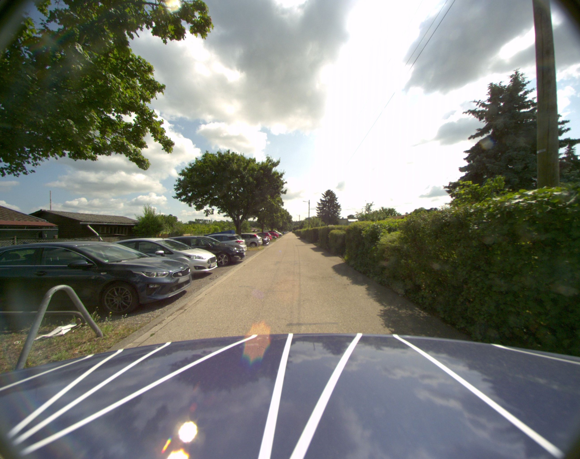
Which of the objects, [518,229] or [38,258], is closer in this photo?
[518,229]

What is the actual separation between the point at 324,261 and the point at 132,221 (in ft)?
49.8

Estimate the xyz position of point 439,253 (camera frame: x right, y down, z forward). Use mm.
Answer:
(2455, 358, 3370)

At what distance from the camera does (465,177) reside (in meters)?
17.7

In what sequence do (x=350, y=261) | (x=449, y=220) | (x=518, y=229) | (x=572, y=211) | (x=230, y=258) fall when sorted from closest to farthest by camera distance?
1. (x=572, y=211)
2. (x=518, y=229)
3. (x=449, y=220)
4. (x=350, y=261)
5. (x=230, y=258)

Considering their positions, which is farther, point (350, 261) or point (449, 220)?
point (350, 261)

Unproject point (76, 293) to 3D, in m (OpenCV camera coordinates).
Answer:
(-4.02, 1.16, 3.81)

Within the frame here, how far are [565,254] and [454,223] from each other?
1186 mm

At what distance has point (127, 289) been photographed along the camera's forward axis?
3888mm

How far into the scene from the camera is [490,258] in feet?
8.00

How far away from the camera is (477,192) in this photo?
3.88 metres

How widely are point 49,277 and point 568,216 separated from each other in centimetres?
753

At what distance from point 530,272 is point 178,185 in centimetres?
1822

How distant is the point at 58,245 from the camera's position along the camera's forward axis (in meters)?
8.79

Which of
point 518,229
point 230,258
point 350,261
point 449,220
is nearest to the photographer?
point 518,229

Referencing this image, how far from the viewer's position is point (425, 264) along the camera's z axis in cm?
364

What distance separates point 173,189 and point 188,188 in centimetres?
160

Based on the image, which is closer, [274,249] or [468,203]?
[468,203]

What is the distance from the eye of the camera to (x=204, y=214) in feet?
65.6

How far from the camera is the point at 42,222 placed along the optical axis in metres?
9.27

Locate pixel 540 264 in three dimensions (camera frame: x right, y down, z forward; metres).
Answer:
(2.42, 0.31, 1.98)

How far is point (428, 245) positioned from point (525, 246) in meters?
1.25

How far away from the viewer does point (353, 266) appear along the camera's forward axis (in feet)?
26.7
